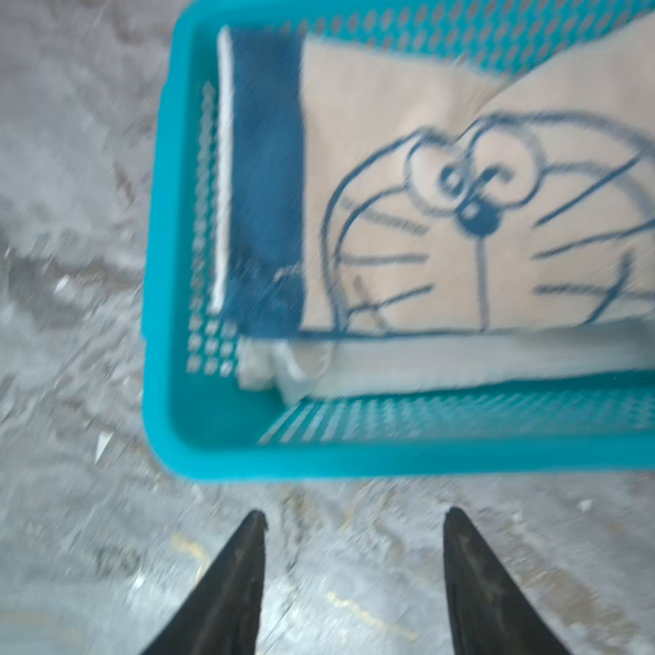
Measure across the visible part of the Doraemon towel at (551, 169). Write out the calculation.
True size ≈ 15.7 cm
Edge pixels: (545, 63), (562, 326)
Size in pixels = √((562 - 545)² + (326 - 63)²) = 264 px
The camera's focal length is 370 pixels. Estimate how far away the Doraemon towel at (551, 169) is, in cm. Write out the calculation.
Distance = focal length · true size / size in pixels = 370 · 15.7 / 264 = 22.0 cm
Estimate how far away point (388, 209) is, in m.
0.23
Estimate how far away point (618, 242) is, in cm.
20.7
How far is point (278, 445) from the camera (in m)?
0.17
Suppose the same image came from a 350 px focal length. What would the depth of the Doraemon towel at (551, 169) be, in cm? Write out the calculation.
Distance = focal length · true size / size in pixels = 350 · 15.7 / 264 = 20.8 cm
